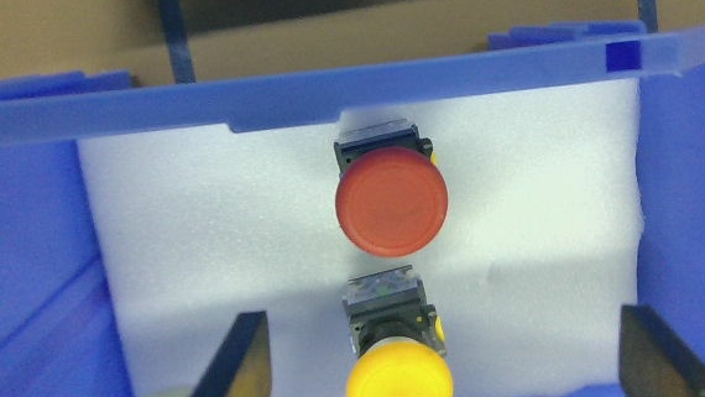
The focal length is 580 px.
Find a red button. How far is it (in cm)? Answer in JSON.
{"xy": [391, 197], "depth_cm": 19.2}
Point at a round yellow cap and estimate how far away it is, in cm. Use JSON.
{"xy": [402, 374], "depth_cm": 20.0}
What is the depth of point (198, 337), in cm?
27.5
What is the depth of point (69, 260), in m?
0.245
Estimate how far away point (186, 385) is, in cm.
27.8
